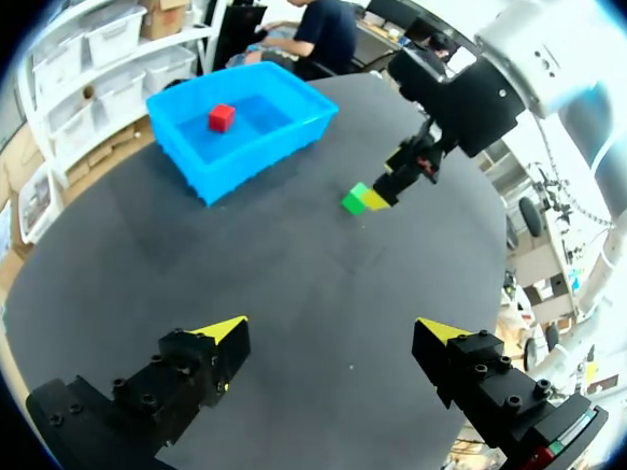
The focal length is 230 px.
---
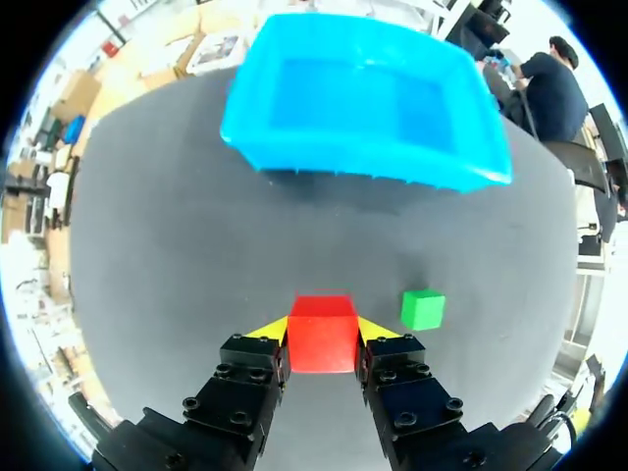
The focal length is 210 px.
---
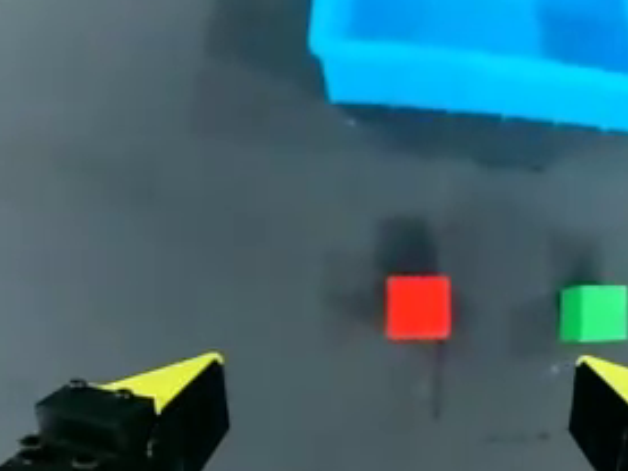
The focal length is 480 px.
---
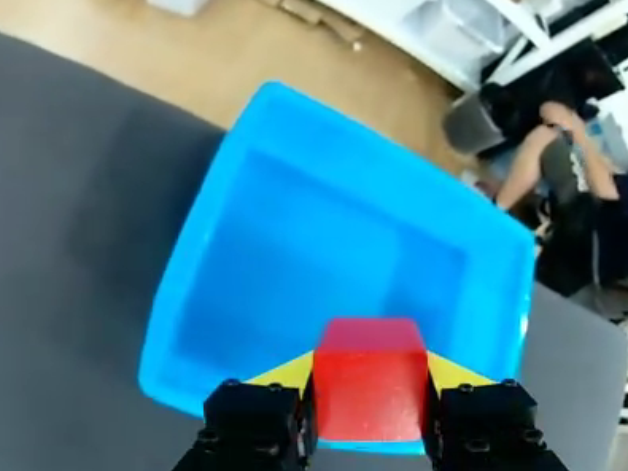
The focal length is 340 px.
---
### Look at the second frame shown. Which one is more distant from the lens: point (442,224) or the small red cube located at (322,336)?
point (442,224)

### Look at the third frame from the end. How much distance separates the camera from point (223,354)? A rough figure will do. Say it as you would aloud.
seven centimetres

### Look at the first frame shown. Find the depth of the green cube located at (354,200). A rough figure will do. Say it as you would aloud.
thirty centimetres

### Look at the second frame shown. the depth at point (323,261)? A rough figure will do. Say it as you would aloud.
eighteen centimetres

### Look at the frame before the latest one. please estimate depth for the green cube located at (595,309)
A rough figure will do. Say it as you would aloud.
twenty-two centimetres

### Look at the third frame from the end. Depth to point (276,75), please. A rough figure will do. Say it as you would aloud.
seventeen centimetres

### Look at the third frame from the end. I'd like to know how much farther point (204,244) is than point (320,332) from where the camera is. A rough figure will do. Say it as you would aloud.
eight centimetres

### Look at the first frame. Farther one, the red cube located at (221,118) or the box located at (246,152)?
the red cube

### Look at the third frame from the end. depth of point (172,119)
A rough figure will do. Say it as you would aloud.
seventeen centimetres

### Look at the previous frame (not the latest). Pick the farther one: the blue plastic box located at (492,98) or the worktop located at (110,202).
the worktop

